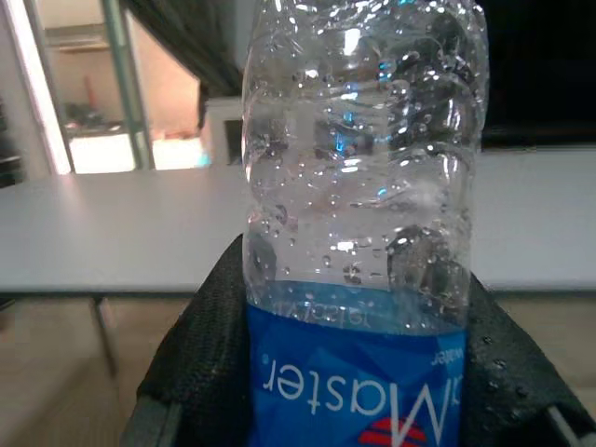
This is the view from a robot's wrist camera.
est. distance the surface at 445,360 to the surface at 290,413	27mm
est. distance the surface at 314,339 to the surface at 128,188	895mm
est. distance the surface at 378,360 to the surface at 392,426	11mm
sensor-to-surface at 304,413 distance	62mm
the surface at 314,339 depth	61mm
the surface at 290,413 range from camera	63mm
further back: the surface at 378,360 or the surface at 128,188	the surface at 128,188
